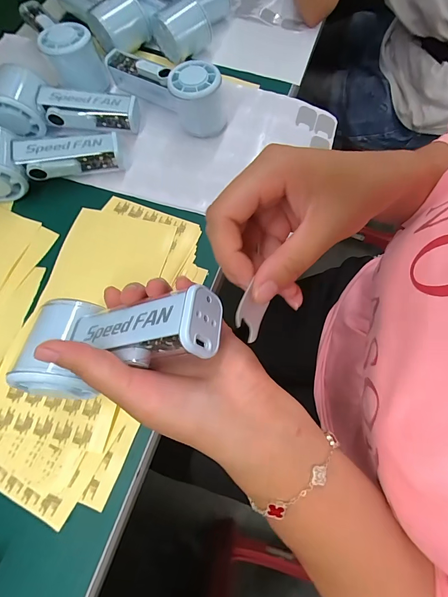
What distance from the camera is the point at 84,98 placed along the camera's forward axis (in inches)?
14.66

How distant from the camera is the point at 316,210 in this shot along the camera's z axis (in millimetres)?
166

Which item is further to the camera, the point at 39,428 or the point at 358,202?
the point at 39,428

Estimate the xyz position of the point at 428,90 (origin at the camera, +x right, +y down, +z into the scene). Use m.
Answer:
(0.367, -0.374, 0.508)

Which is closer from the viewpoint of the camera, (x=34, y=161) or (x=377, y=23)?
(x=34, y=161)

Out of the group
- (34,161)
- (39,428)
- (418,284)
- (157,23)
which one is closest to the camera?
(418,284)

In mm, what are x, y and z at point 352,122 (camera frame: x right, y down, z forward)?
(273, -375, 624)

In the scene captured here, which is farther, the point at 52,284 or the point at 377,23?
the point at 377,23

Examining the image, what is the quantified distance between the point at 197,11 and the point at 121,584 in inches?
29.89

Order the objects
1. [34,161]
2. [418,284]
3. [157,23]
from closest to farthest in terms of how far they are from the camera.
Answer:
[418,284] → [34,161] → [157,23]

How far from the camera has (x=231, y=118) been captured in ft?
1.249

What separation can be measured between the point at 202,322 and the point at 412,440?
5.53 inches

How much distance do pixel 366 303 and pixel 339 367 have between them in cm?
8.1

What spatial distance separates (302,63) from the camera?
487mm

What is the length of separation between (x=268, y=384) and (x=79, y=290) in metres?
0.238

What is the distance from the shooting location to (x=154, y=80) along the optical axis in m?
0.363

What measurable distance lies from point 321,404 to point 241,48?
21.69 inches

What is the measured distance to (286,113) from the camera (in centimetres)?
38.8

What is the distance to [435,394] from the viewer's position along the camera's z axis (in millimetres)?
180

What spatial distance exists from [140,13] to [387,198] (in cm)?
42.5

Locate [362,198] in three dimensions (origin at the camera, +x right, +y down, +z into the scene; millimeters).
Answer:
(81, -58, 173)

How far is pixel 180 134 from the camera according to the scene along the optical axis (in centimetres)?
38.5

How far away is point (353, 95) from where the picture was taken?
24.07 inches
